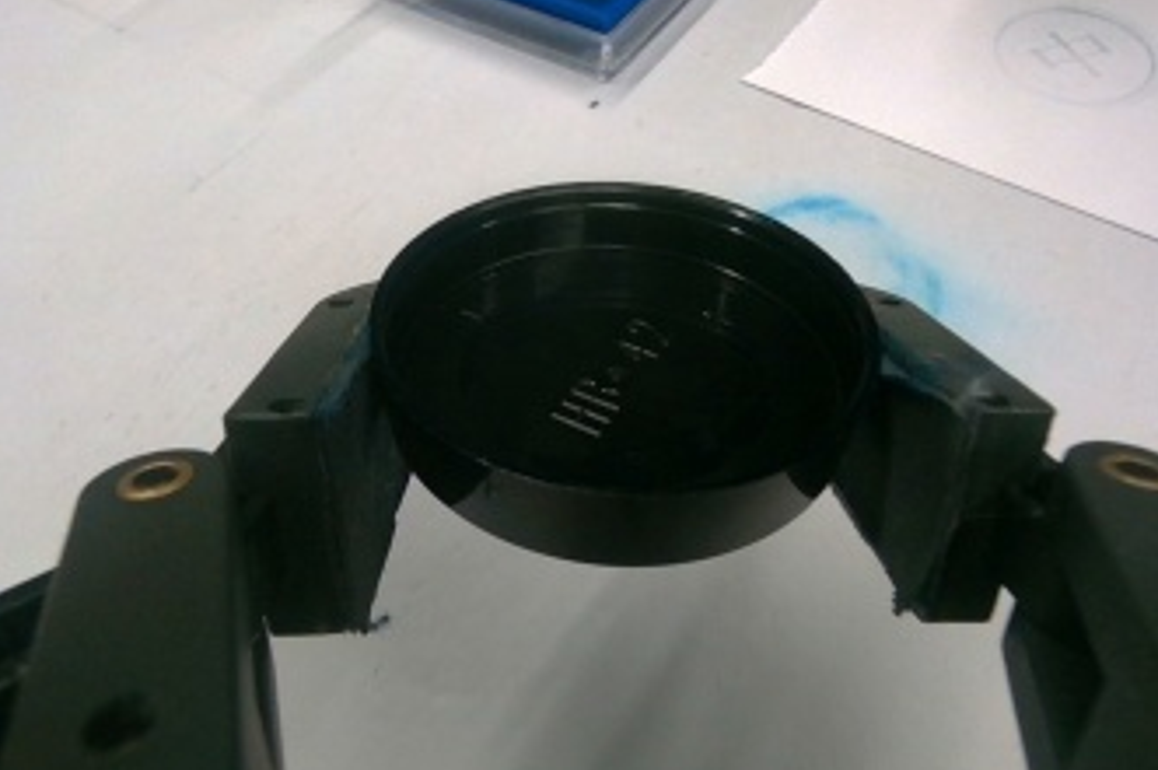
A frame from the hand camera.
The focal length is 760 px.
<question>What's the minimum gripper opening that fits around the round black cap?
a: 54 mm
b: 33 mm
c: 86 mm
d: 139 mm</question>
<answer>a</answer>
